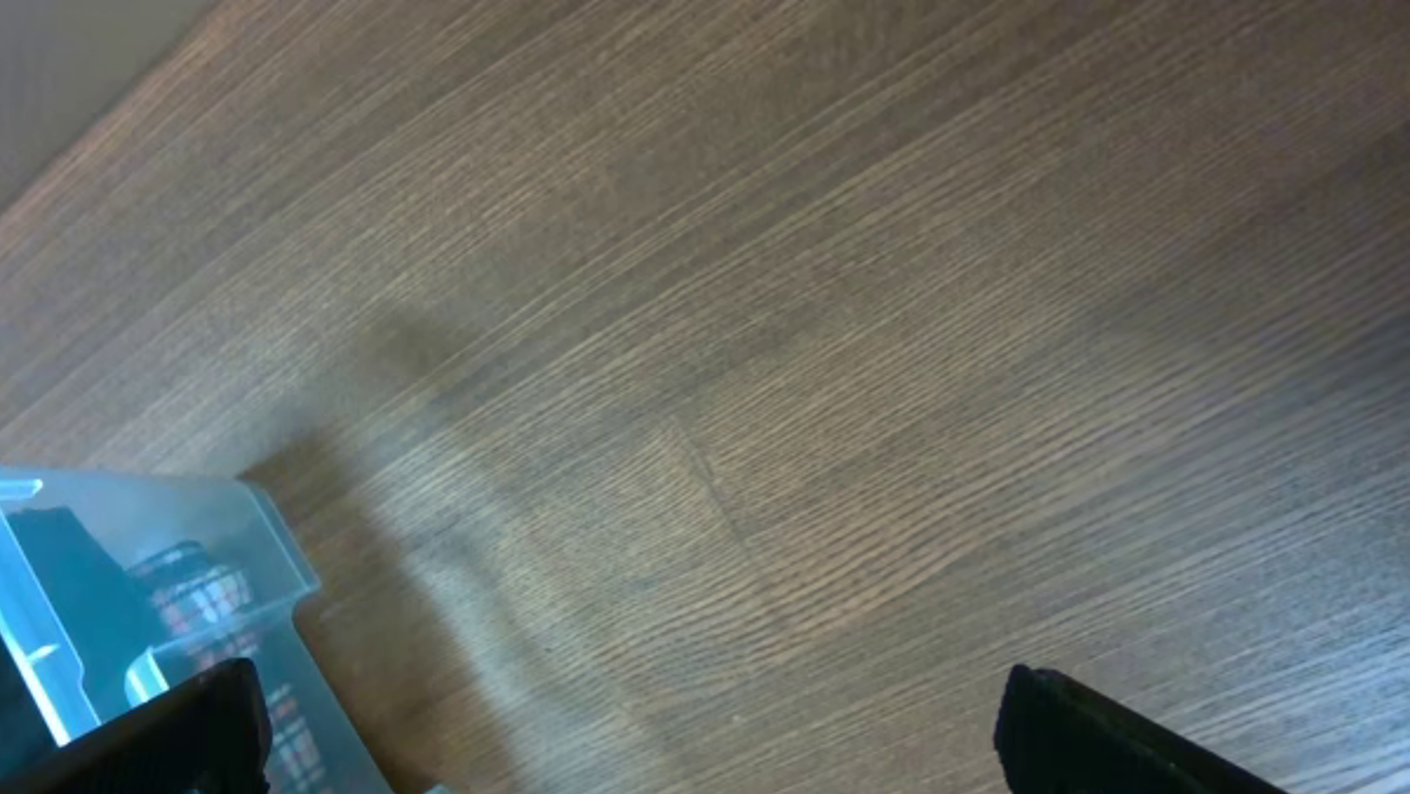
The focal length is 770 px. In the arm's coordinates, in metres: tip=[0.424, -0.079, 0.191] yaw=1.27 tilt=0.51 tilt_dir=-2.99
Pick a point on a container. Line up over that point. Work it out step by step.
Container: pixel (144, 579)
Where the gripper would land: (777, 525)
Offset right in the image ≈ -0.236 m
Offset up in the image ≈ -0.024 m
Image right, in the arm's axes = (cos(yaw), sin(yaw)) = (cos(1.27), sin(1.27)) = (0.296, 0.955)
Image up, in the arm's axes = (-sin(yaw), cos(yaw)) = (-0.955, 0.296)
Move = offset right · image right + offset up · image up = -0.236 · (0.296, 0.955) + (-0.024) · (-0.955, 0.296) = (-0.047, -0.232) m
Goal = tip + move = (0.424, -0.079) + (-0.047, -0.232) = (0.377, -0.311) m
Distance to move = √((-0.047)² + (-0.232)²) = 0.237 m
Lined up to begin with (within 0.02 m)? 0.237 ≥ 0.02, so no
